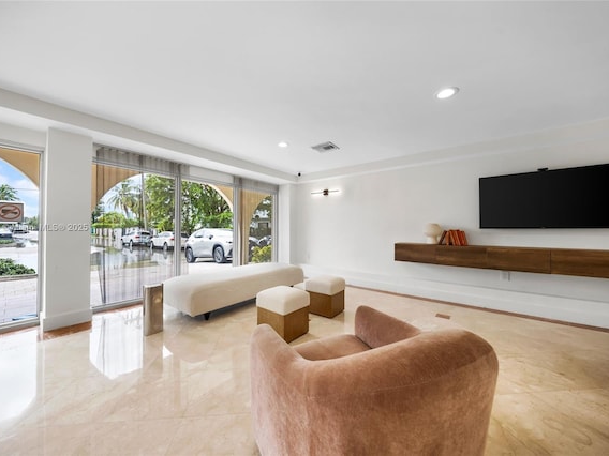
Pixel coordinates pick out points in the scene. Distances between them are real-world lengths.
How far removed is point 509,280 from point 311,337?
312cm

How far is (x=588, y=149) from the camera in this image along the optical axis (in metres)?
3.19

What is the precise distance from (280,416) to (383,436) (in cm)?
42

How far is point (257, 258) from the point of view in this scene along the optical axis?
5849 mm

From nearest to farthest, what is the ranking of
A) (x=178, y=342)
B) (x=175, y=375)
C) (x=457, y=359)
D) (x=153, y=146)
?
(x=457, y=359) → (x=175, y=375) → (x=178, y=342) → (x=153, y=146)

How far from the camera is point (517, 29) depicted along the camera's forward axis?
168 centimetres

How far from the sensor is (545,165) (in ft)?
11.3

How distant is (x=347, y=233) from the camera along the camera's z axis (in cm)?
527

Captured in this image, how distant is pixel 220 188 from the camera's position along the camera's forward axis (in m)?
5.04

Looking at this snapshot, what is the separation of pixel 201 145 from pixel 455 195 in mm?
4201

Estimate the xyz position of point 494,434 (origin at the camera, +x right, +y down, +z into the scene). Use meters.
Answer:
(1.12, 1.22, 1.49)

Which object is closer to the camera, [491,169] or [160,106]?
[160,106]

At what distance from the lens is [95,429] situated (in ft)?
4.52

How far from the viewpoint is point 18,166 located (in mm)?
2743

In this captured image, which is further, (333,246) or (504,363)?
(333,246)

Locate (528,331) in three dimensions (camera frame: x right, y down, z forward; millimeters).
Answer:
(2581, 1200, 2928)

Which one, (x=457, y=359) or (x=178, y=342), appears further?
(x=178, y=342)

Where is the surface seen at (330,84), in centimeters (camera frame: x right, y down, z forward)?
(23, -132, 222)

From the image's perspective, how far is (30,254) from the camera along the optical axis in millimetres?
2806

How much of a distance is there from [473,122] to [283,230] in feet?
13.9

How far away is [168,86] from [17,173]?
92.4 inches

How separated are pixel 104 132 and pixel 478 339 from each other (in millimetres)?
3919

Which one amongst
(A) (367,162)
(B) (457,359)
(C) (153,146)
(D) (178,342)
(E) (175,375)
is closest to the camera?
(B) (457,359)
